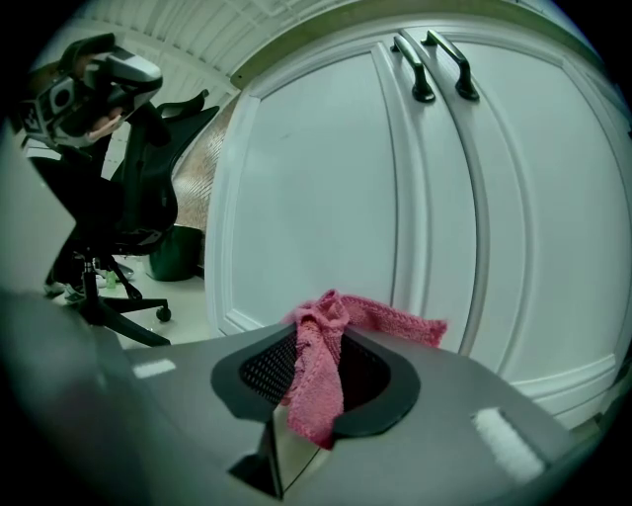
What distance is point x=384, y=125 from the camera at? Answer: The camera is 9.1 cm from point x=384, y=125.
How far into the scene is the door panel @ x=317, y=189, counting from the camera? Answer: I'd estimate 12.0 cm.
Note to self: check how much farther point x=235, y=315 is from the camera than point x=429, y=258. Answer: 10.3 cm more distance.
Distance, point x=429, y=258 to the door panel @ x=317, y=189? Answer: Roughly 9.7 cm in a straight line.
